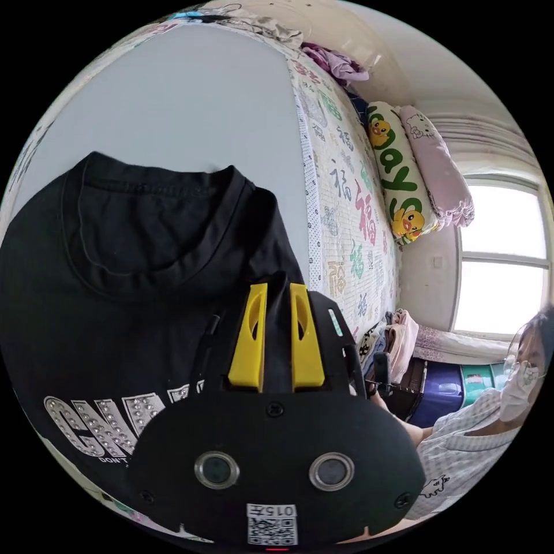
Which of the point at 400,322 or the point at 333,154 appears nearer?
the point at 333,154

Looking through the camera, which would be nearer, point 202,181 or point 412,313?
point 202,181

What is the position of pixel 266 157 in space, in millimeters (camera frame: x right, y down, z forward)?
(-19, -205, 218)

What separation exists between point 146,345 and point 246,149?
0.939 ft

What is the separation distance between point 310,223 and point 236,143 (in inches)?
7.60

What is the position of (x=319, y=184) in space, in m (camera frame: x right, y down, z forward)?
(0.095, -0.229, 0.330)

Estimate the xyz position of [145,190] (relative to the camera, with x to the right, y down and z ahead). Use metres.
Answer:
(-0.135, -0.094, 0.115)

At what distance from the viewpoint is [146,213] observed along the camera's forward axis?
0.120 m

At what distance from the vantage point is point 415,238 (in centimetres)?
87.1

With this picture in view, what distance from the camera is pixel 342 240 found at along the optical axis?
1.311ft

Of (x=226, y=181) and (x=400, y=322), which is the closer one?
(x=226, y=181)

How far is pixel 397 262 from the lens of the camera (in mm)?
1165

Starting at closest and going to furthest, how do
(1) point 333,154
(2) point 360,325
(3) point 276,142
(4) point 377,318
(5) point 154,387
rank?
(5) point 154,387 → (3) point 276,142 → (1) point 333,154 → (2) point 360,325 → (4) point 377,318

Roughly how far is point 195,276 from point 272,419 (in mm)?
154

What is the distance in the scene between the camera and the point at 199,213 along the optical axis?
158mm

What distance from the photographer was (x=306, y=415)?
0.044 m

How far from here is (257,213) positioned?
0.199 meters

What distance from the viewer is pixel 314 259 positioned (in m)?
0.312

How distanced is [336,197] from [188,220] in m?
0.375

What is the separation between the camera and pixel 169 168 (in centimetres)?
12.8

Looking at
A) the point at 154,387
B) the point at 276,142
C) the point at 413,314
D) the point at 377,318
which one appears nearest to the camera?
the point at 154,387

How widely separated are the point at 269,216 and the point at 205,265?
0.337 feet

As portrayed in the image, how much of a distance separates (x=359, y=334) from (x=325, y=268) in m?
0.342
